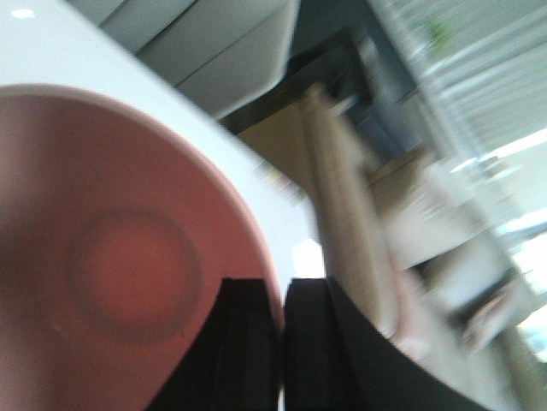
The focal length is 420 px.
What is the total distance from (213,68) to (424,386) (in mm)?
1075

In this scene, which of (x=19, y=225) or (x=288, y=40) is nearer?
(x=19, y=225)

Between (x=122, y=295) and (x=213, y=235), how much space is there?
5.3 cm

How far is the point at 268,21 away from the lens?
1021mm

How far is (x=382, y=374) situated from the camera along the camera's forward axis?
76 mm

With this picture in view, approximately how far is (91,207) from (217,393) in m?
0.116

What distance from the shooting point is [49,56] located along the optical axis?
477 mm

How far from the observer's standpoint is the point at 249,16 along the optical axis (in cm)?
102.2

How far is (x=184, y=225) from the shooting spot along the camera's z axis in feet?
0.547

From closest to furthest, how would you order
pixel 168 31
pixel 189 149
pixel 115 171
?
pixel 189 149 → pixel 115 171 → pixel 168 31

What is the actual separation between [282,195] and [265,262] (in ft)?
2.262

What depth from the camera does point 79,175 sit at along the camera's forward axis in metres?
0.159

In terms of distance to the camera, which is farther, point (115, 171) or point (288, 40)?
point (288, 40)

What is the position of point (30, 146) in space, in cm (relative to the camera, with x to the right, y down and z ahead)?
(-8.1, -1.6, 14.3)

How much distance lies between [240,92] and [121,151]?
94.7 centimetres

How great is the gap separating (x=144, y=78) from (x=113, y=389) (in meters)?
0.516

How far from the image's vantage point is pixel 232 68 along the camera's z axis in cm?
105.5

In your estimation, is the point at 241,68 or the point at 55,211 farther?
the point at 241,68

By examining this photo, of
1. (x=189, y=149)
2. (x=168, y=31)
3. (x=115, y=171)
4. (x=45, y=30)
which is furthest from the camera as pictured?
(x=168, y=31)

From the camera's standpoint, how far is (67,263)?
17.6cm

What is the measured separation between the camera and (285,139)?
1.581 meters

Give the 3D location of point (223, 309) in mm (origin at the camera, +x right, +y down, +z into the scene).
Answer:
(-11, 27, 102)

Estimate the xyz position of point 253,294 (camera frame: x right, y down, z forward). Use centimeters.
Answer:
(-0.4, 2.5, 10.8)
